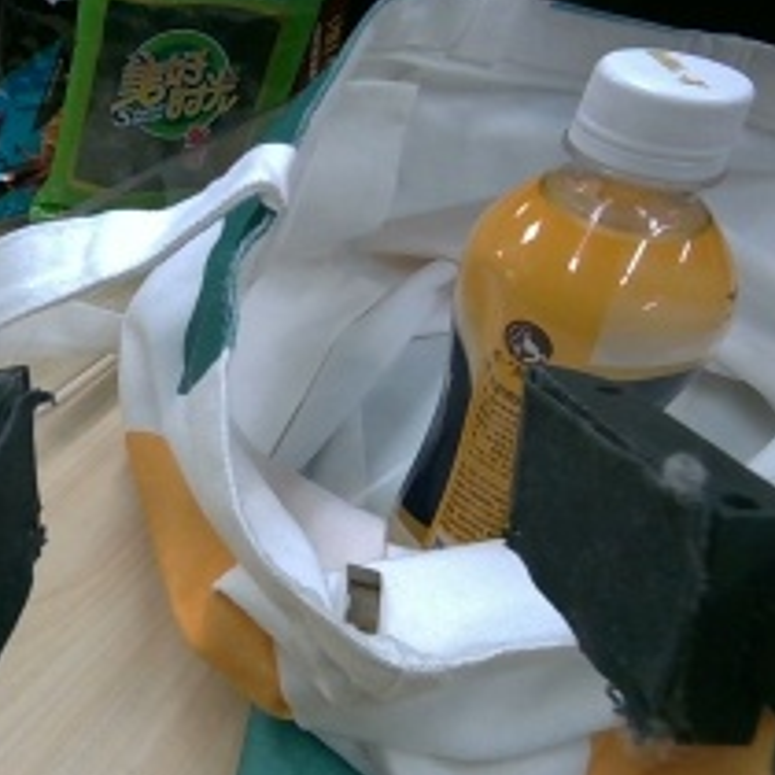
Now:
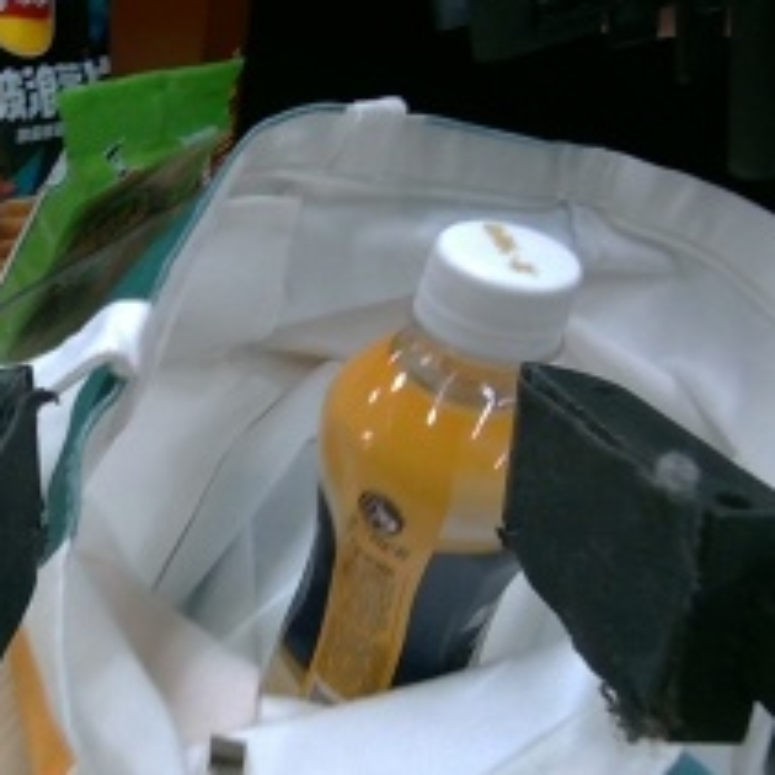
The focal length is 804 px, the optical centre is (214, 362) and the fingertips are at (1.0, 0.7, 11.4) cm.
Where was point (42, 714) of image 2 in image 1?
[194, 526]
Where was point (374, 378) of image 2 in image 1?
[522, 215]
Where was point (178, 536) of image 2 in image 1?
[290, 417]
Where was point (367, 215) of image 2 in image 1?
[484, 105]
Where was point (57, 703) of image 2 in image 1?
[215, 507]
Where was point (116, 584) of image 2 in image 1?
[244, 443]
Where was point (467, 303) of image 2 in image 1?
[631, 120]
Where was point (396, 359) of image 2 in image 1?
[547, 193]
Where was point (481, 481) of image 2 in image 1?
[637, 309]
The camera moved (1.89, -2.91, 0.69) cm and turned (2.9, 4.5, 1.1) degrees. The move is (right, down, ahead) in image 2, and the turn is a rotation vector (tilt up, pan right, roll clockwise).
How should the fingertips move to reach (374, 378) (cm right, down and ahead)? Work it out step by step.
In image 1: (522, 215)
Lens distortion: small
Corrected for the turn = (522, 215) rotated by (-2.9, -4.5, -1.1) degrees = (447, 255)
Disparity in y = 255 − 378 = -123 px
Pixels from centre = 255 − 362 = -107 px
Depth = (focal length × move down − pixels from centre × move ahead) ÷ disparity = (804 × (-2.91) − (-107) × 0.69) ÷ (-123) = (-2339.64 − (-73.83)) ÷ (-123) = -2265.81 ÷ (-123) = 18.4 cm
Right of the camera = (x − centre x) × depth ÷ focal length = (374 − 214) × 18.4 ÷ 804 = 3.7 cm
Down from the camera = (y − centre y) × depth ÷ focal length = (378 − 362) × 18.4 ÷ 804 = 0.4 cm
From the fingertips = (right, down, depth) − fingertips = (3.7, 0.4, 18.4) − (1.0, 0.7, 11.4) = (2.7, -0.3, 7.0) cm
Between the fingers? no
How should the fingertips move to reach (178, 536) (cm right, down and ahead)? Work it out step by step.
In image 1: (290, 417)
Lens distortion: small
Corrected for the turn = (290, 417) rotated by (-2.9, -4.5, -1.1) degrees = (228, 457)
Disparity in y = 457 − 536 = -79 px
Pixels from centre = 457 − 362 = 95 px
Depth = (focal length × move down − pixels from centre × move ahead) ÷ disparity = (804 × (-2.91) − 95 × 0.69) ÷ (-79) = (-2339.64 − 65.55) ÷ (-79) = -2405.19 ÷ (-79) = 30.4 cm
Right of the camera = (x − centre x) × depth ÷ focal length = (178 − 214) × 30.4 ÷ 804 = -1.4 cm
Down from the camera = (y − centre y) × depth ÷ focal length = (536 − 362) × 30.4 ÷ 804 = 6.6 cm
From the fingertips = (right, down, depth) − fingertips = (-1.4, 6.6, 30.4) − (1.0, 0.7, 11.4) = (-2.4, 5.9, 19.0) cm
Between the fingers? no
